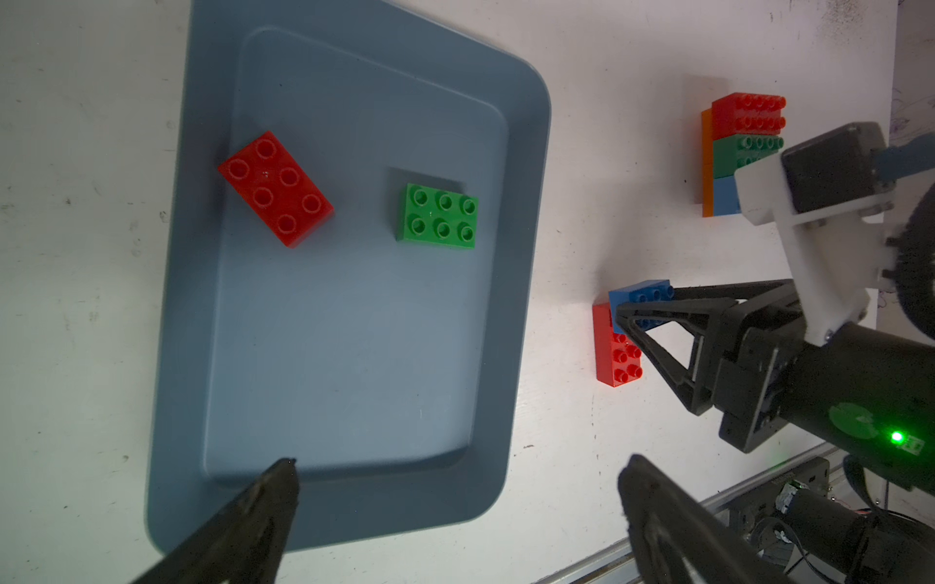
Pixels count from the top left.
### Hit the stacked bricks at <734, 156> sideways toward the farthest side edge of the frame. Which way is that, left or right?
left

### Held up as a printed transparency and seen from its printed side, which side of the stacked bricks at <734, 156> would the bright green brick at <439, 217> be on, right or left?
left

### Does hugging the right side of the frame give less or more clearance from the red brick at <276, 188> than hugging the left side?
more

